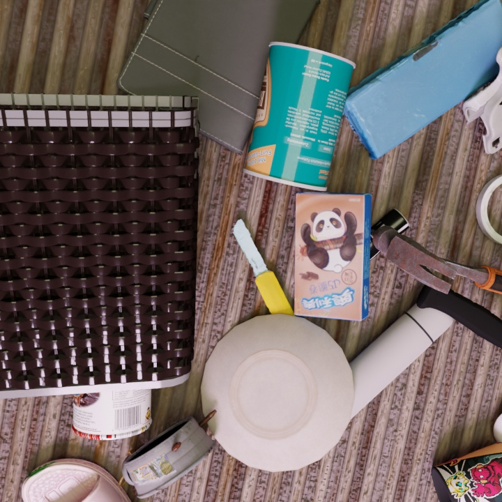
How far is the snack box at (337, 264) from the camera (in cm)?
77.3
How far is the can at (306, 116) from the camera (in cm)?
72.6
